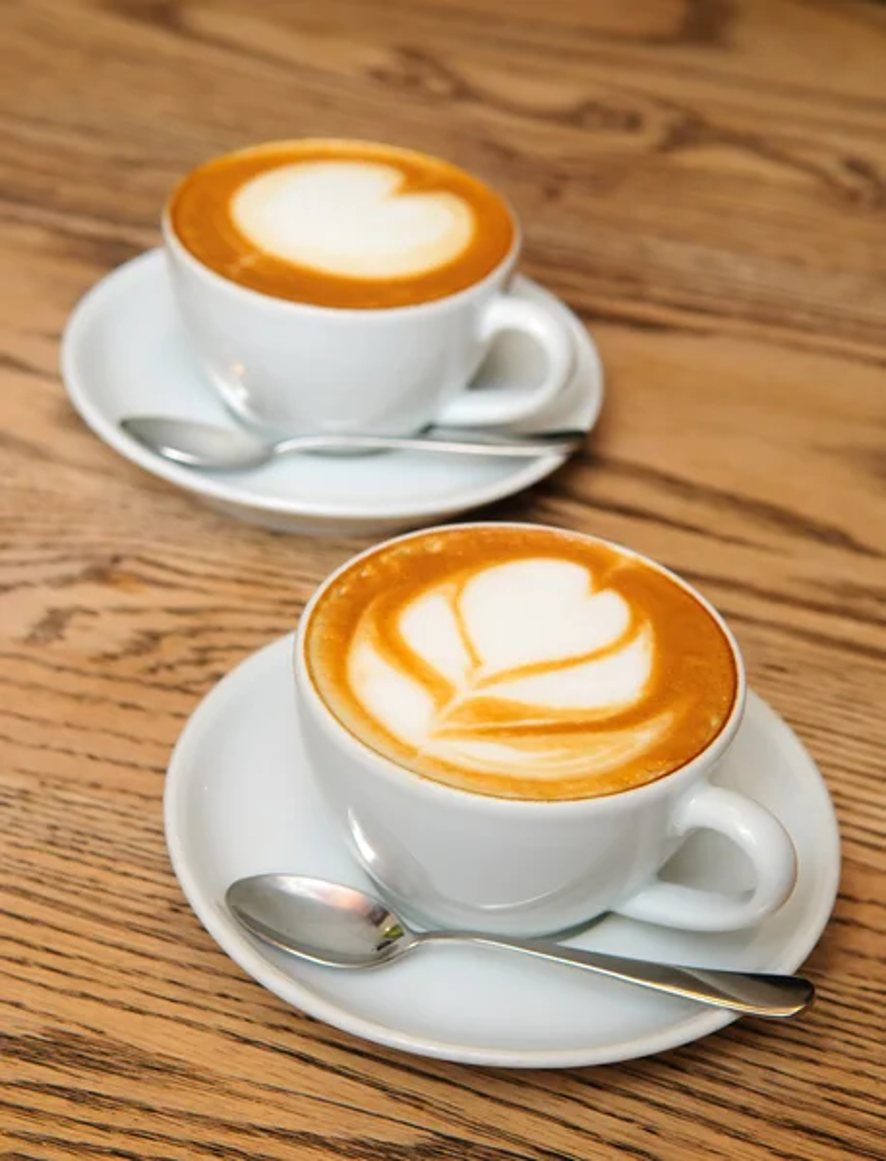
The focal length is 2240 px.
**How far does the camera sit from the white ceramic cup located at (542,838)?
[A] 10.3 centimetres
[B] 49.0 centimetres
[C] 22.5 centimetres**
B

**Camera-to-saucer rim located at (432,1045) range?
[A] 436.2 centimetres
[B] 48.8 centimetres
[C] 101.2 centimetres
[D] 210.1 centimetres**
B

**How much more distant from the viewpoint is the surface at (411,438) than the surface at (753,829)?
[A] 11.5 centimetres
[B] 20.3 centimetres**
B

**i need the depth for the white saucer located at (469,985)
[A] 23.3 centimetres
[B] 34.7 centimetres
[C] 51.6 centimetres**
C

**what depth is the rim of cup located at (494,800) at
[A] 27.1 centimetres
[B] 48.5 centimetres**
B

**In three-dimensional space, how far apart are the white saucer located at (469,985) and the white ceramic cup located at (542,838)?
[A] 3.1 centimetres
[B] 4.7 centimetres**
B

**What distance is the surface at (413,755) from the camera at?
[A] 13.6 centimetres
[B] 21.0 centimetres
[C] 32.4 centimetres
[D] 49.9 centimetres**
D

